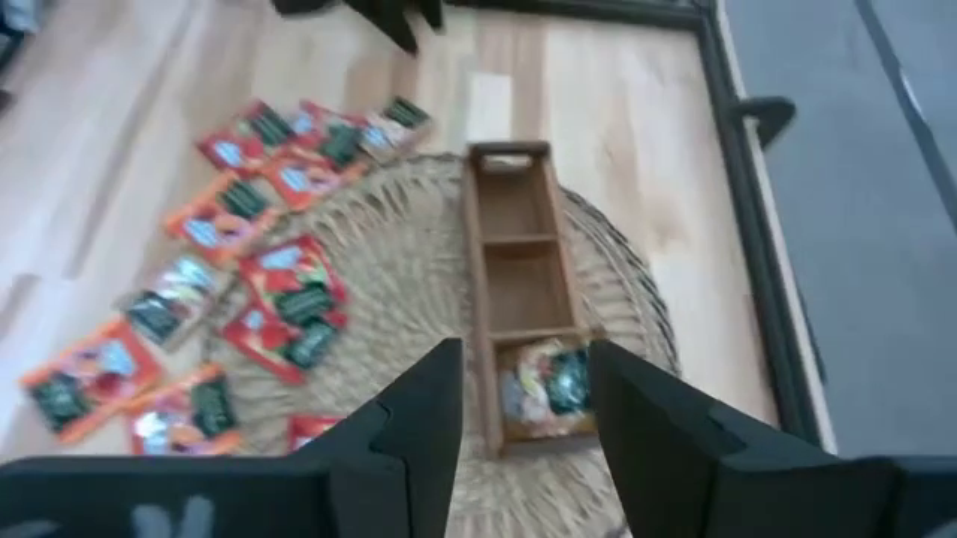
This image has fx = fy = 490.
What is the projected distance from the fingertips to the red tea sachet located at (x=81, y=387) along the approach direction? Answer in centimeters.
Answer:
20.3 cm
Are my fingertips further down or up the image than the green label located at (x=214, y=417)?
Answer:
up
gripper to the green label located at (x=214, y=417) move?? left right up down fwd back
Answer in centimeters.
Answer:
20.1 cm to the left, then 16.4 cm down, then 19.0 cm forward
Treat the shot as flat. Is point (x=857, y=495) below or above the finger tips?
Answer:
below
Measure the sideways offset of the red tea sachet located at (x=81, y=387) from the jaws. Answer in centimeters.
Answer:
30.3 cm to the left
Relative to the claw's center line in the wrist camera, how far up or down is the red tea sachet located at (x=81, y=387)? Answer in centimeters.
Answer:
14.8 cm down
